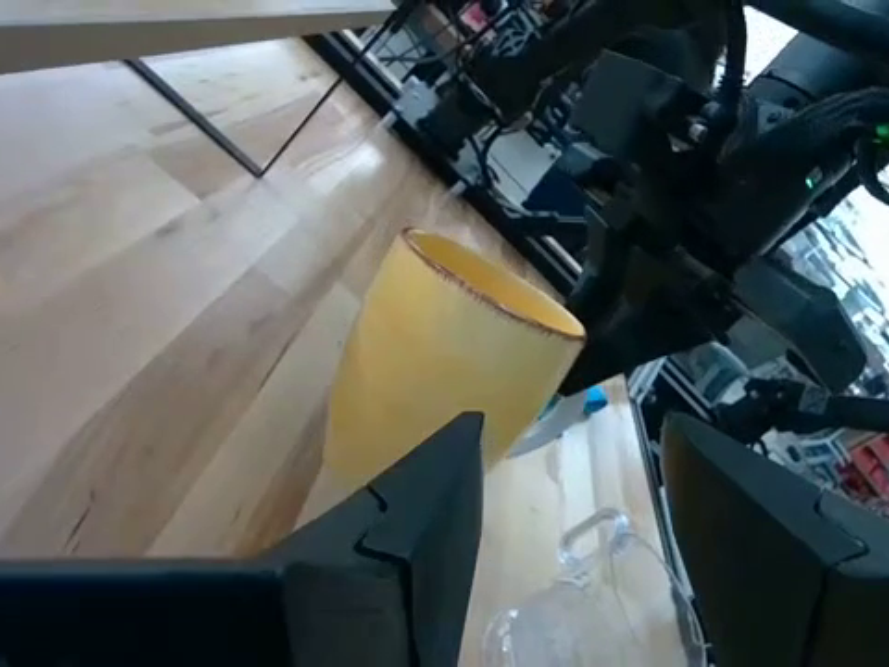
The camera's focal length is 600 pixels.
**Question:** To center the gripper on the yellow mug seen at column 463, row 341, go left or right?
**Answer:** My answer: left.

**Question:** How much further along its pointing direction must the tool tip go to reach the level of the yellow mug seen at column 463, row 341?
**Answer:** About 4.1 in, forward only.

